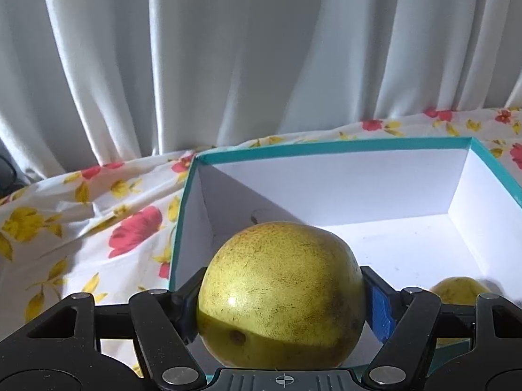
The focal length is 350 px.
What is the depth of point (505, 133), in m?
0.536
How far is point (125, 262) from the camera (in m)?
0.342
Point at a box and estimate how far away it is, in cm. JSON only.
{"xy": [377, 179], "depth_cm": 35.2}
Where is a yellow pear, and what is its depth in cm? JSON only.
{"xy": [280, 297], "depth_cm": 10.0}
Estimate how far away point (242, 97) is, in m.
0.475
